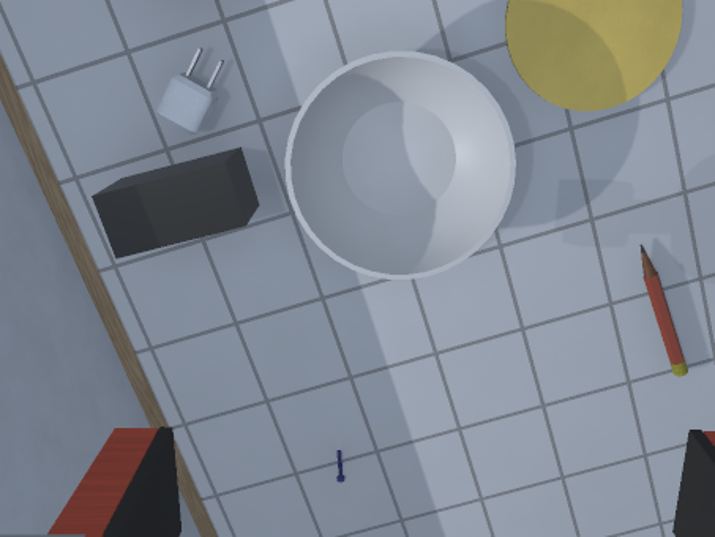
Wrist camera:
Tell me the distance between the plug at (188, 100) and the pencil at (663, 316).
31 cm
If I'm looking through this camera, how far away is the plug at (188, 100)?
41 cm
So how far away from us is the coaster at (592, 37) in this picture?
41 cm
How far does the coaster at (592, 37) sit from the bowl at (400, 165)?
13 cm
Measure the bolt at (340, 468) to the block at (177, 202), straight line.
21 cm
